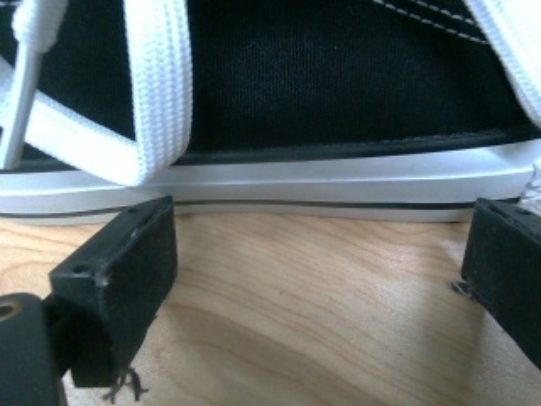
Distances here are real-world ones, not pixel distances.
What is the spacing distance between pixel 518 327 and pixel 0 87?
4.20 inches

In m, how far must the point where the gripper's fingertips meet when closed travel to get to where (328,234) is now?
0.008

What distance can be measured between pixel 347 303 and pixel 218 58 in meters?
0.068

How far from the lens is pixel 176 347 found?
9.4cm

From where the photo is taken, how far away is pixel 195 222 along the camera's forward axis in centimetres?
11.0

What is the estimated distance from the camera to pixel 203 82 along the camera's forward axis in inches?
3.02

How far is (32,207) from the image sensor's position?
0.098 metres

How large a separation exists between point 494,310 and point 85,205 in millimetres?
101

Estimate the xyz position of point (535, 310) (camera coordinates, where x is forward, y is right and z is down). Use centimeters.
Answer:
(6.6, 4.9, 2.0)

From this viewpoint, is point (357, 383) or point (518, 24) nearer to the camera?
point (518, 24)

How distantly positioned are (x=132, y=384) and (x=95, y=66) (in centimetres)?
7.3

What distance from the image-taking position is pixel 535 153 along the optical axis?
8.6 cm

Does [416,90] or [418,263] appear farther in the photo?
[418,263]

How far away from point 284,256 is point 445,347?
48 mm

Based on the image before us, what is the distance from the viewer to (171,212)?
0.289ft

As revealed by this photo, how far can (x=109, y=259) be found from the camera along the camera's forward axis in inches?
2.45

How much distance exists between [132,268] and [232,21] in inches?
2.04

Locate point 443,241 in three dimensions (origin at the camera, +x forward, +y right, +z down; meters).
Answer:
(0.104, 0.050, 0.011)

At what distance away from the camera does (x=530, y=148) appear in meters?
0.085

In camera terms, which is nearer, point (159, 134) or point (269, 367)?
point (159, 134)

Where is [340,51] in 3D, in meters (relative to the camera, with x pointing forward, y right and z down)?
(0.076, 0.015, -0.032)

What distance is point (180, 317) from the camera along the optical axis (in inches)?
3.84

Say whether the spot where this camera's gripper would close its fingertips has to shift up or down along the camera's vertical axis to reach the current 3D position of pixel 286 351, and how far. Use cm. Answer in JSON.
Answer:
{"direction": "down", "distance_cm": 3.1}

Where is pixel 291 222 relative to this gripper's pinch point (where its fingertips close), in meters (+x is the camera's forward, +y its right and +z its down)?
(-0.004, -0.007, -0.001)

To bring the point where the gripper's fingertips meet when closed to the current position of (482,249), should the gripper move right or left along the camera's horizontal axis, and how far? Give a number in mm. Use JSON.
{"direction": "right", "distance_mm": 35}
